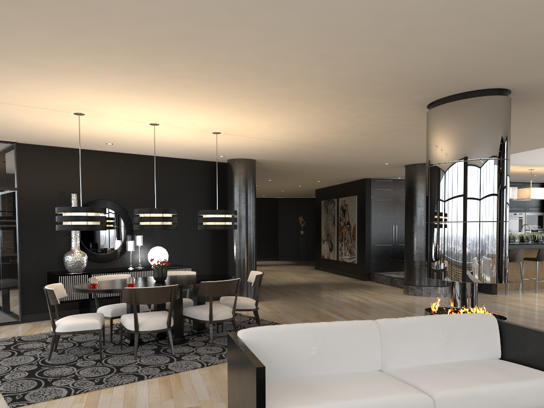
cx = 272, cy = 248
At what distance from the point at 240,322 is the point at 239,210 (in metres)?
2.54

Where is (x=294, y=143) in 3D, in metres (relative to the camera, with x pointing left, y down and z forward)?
(-0.34, -1.63, 7.22)

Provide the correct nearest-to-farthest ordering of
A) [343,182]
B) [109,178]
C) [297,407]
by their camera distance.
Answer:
1. [297,407]
2. [109,178]
3. [343,182]

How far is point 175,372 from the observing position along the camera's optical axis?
4.65m

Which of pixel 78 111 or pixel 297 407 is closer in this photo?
pixel 297 407

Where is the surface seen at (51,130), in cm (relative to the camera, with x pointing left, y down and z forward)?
(293, -157, 622)

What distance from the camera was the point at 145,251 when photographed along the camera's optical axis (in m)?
8.35

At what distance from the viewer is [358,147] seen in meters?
7.68

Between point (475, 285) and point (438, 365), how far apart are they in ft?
6.19

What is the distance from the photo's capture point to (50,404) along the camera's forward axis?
12.6 ft

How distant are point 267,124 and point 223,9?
10.3ft

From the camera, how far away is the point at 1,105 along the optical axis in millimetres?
4948

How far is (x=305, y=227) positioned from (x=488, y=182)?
1589 centimetres

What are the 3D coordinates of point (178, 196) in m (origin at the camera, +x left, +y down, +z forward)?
(1.73, -0.97, 8.71)

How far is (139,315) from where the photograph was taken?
212 inches

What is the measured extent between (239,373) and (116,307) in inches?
145

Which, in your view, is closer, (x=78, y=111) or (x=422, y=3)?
(x=422, y=3)

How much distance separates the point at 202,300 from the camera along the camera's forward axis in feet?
20.6

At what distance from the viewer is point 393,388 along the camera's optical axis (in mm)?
2687

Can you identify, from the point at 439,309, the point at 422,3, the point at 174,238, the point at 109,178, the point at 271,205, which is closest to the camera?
the point at 422,3

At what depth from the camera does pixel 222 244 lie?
30.6ft

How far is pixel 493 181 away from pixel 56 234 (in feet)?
20.7

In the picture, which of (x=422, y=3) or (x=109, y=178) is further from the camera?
(x=109, y=178)
